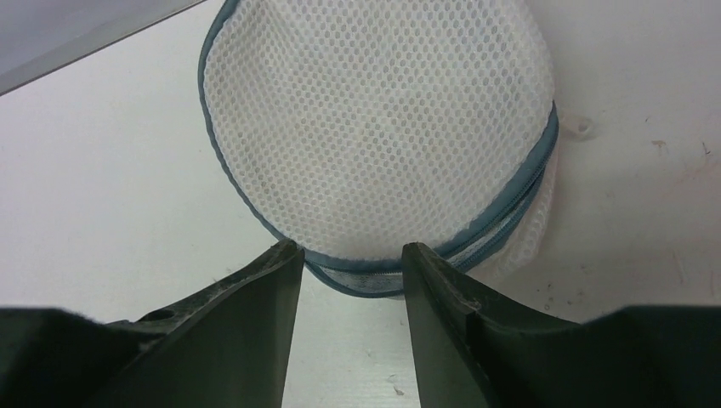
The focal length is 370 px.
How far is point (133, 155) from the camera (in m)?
0.284
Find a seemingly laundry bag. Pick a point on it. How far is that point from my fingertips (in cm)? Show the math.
Where the fingertips would meet: pixel (350, 248), depth: about 14.9 cm
Seemingly laundry bag: pixel (379, 108), depth: about 16.4 cm
Ahead = object depth - fingertip depth = 16.4 - 14.9 = 1.5 cm
Right of the fingertips: about 1.3 cm
Down from the fingertips: about -6.0 cm
Total distance = sqrt(ahead^2 + right^2 + down^2) = sqrt(1.5^2 + 1.3^2 + (-6.0)^2) = 6.3 cm
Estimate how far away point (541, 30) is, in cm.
18.0
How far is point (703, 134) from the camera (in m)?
0.154
